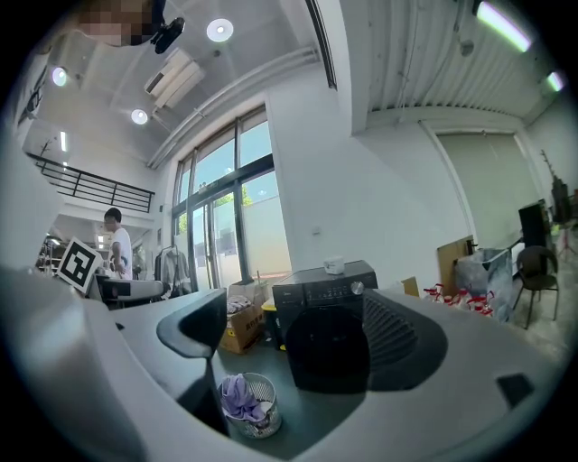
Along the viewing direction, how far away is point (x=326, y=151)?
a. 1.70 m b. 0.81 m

a

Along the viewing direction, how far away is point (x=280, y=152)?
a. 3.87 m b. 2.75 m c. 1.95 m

c

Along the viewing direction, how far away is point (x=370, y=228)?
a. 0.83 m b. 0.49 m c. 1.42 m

c

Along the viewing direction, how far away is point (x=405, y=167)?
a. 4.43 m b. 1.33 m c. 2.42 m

b

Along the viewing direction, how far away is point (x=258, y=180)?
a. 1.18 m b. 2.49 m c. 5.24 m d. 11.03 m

b

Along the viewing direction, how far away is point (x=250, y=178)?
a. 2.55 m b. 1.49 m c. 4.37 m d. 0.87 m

a

